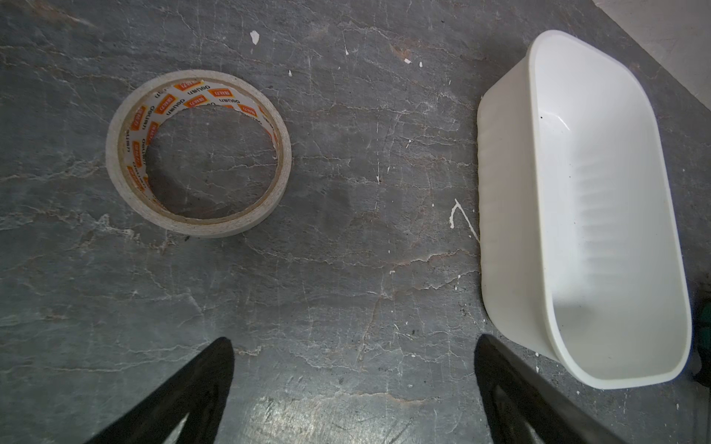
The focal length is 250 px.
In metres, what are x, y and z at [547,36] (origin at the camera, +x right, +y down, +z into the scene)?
(0.150, -0.131, 0.192)

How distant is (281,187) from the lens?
14.9 cm

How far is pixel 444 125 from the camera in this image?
230mm

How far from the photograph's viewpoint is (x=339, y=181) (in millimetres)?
188

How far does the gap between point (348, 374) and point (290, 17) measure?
10.00 inches

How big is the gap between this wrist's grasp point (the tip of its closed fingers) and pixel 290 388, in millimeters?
89

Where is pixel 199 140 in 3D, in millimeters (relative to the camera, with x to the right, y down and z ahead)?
(-100, -46, 161)

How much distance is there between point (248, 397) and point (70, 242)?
0.126m

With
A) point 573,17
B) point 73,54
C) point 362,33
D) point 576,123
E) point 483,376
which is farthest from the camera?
point 573,17

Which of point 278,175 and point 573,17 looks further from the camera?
point 573,17

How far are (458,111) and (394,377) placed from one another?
222mm

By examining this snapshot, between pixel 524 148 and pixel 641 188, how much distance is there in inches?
6.06

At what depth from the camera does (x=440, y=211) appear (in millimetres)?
213

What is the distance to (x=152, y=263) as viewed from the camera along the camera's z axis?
14.3cm

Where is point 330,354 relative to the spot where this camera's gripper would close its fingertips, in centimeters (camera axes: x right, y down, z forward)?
(-1.6, 3.6, 7.1)

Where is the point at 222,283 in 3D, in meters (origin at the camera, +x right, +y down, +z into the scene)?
(-0.081, 0.039, 0.153)

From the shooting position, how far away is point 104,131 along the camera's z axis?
0.146 metres

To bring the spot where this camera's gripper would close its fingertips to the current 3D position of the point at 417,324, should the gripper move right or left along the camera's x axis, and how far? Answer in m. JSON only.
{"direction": "right", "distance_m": 0.048}

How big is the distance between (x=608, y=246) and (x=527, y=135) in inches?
6.66

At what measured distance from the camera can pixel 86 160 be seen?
0.141 metres

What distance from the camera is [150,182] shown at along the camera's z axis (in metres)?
0.148

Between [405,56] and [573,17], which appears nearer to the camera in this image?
[405,56]

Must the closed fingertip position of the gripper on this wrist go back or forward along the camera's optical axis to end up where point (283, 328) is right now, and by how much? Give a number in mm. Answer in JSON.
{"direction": "forward", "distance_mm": 65}

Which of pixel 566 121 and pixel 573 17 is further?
pixel 573 17

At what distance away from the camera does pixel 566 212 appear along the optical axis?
0.863ft

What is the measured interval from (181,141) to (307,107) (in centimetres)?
8.7

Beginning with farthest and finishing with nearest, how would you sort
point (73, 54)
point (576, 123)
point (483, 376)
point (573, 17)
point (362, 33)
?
1. point (573, 17)
2. point (576, 123)
3. point (362, 33)
4. point (73, 54)
5. point (483, 376)
